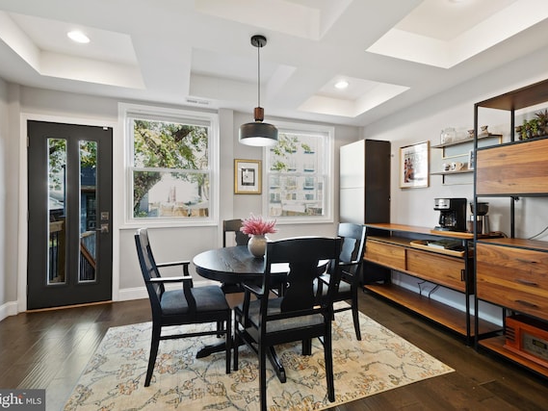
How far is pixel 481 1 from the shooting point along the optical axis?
7.27ft

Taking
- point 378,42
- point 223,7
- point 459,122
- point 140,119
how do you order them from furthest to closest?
point 140,119, point 459,122, point 378,42, point 223,7

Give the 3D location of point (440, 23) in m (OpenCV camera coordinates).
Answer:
(1.46, -1.59, 2.51)

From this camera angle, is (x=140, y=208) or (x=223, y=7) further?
(x=140, y=208)

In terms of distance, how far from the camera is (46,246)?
11.7 feet

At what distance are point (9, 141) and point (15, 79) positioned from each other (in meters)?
0.67

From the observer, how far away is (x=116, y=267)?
12.5 ft

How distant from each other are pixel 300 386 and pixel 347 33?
2629mm

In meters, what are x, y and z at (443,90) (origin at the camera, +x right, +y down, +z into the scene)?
(2.01, -1.36, 3.40)

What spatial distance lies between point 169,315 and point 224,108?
2954 mm

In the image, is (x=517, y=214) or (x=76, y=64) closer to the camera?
(x=517, y=214)

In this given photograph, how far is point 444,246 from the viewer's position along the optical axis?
2738 millimetres

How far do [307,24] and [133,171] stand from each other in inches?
112

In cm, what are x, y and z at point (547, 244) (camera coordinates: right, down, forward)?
(206, 30, 212)

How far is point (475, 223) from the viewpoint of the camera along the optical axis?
7.83 feet

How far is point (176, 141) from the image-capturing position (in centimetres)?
418

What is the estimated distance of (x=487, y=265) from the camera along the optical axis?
2329mm

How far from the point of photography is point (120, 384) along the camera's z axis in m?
2.10

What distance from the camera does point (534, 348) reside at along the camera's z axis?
6.97ft

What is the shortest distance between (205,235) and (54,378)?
2.27 meters

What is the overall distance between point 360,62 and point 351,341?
2.59m

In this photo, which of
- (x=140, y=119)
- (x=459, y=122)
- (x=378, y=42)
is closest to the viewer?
(x=378, y=42)
